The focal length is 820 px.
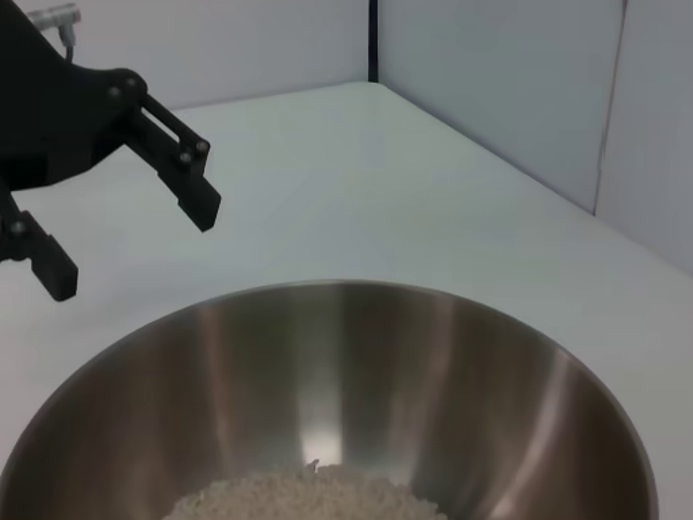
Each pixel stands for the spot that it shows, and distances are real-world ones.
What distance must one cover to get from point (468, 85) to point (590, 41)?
0.566ft

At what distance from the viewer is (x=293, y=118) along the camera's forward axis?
828 millimetres

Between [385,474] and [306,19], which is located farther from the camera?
[306,19]

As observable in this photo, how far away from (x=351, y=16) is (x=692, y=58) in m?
0.455

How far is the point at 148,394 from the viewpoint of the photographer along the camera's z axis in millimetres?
363

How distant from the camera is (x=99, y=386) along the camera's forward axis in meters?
0.343

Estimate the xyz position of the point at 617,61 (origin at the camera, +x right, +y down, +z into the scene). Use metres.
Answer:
(0.196, -0.143, 0.590)

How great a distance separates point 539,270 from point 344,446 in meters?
0.234

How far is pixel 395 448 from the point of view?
394 millimetres

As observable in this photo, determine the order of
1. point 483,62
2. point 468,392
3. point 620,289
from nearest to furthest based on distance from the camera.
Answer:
1. point 468,392
2. point 620,289
3. point 483,62

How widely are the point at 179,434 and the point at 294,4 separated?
1.996ft

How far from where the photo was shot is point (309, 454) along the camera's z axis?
1.306ft

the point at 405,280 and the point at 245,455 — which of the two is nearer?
the point at 245,455

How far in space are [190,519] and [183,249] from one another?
26.4cm

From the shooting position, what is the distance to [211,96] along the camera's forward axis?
34.64 inches

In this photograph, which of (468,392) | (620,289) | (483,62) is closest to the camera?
(468,392)

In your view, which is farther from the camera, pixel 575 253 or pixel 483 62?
pixel 483 62

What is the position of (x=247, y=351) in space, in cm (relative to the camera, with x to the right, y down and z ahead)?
(-4.7, 4.4, 39.3)

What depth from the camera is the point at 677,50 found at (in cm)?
54.0

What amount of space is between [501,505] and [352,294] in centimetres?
11.4

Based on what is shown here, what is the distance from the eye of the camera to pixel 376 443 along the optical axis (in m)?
0.397

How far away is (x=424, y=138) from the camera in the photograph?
777 mm

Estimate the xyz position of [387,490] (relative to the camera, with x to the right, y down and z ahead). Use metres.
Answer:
(0.019, 0.107, 0.386)
